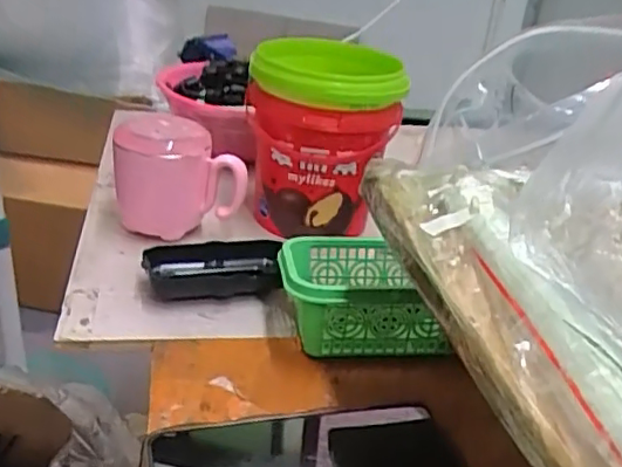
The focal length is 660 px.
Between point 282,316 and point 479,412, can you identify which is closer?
point 479,412

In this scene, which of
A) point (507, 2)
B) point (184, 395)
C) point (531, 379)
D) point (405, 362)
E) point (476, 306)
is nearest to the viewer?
point (531, 379)

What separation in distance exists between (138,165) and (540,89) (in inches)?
14.40

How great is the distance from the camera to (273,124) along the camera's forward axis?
0.569m

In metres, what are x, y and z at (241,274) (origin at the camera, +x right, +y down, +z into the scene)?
(-0.055, 0.033, 0.533)

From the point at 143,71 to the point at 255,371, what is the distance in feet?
4.408

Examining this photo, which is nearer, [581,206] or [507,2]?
[581,206]

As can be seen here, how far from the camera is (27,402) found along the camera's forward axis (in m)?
0.760

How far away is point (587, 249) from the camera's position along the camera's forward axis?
0.938 ft

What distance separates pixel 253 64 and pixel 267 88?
2.8 centimetres

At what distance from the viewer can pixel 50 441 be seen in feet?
2.546

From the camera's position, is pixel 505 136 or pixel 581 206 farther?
pixel 505 136

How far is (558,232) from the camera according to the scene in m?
0.278

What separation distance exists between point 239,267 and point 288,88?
0.491ft

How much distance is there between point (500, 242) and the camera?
0.290 meters

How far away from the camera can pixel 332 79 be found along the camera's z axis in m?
0.532

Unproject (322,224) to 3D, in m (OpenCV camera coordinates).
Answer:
(0.010, -0.008, 0.585)

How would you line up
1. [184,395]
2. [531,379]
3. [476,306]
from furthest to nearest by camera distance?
[184,395] > [476,306] > [531,379]

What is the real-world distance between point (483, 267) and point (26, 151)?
1.651 meters

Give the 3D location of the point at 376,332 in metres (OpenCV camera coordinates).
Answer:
(0.043, 0.066, 0.437)

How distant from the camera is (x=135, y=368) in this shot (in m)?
1.413

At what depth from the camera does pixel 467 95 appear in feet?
1.864

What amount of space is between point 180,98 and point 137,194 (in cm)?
20.1
